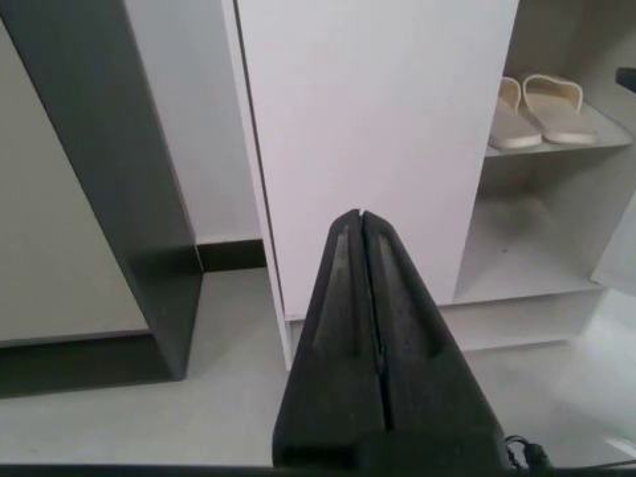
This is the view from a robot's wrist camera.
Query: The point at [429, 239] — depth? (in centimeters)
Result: About 43.5 cm from the camera.
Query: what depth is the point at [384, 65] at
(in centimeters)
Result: Around 32.5 cm.
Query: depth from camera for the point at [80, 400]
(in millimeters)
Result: The depth is 547 mm.
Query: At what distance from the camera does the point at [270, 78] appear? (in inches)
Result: Close to 12.8 in.
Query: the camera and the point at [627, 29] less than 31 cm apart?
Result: No
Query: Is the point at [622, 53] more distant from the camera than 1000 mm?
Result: No
